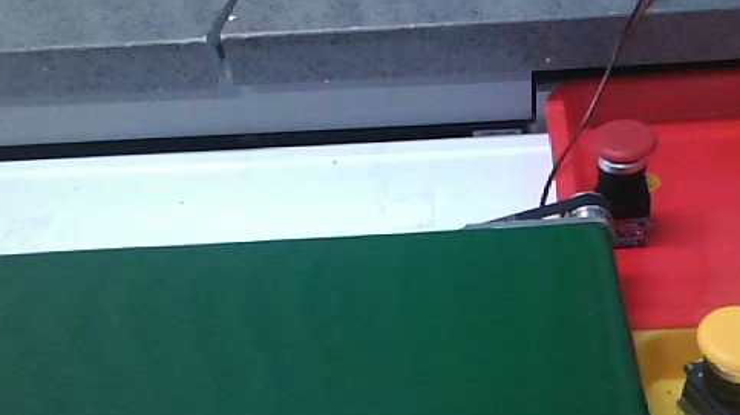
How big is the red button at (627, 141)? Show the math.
Physical span ≈ 3.5 cm
Edge pixels: (593, 141), (656, 141)
Apparent span = 656 - 593 = 63 px
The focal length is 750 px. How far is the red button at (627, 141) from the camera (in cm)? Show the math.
Depth = focal length * physical span / apparent span = 750 * 3.5 / 63 = 41.7 cm
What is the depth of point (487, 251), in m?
0.39
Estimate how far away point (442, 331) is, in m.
0.35
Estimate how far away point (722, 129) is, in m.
0.56
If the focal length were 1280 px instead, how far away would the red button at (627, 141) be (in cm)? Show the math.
Depth = focal length * physical span / apparent span = 1280 * 3.5 / 63 = 71.1 cm
